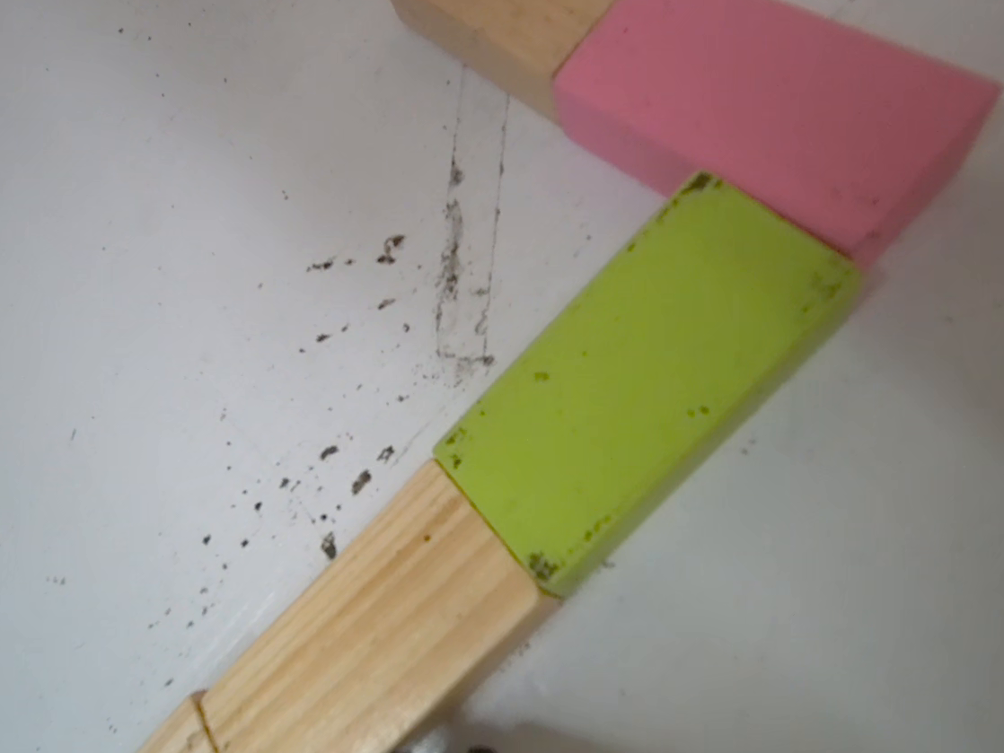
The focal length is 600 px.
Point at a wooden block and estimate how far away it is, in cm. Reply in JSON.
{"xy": [713, 79], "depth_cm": 10.0}
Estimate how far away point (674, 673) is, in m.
0.09
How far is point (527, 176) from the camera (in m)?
0.12
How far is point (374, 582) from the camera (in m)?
0.10
